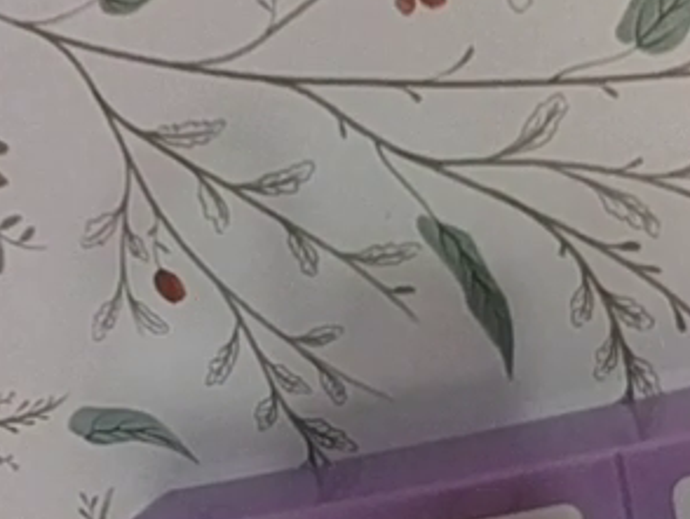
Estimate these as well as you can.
The spot at pixel <644, 297> sits 5.8 inches from the camera.
The spot at pixel <261, 344> sits 6.5 inches from the camera.
The spot at pixel <524, 407> sits 6.0 inches from the camera.
The spot at pixel <125, 341> sits 6.8 inches from the camera.
The spot at pixel <350, 452> sits 6.3 inches from the camera.
The spot at pixel <482, 315> sits 6.1 inches from the camera.
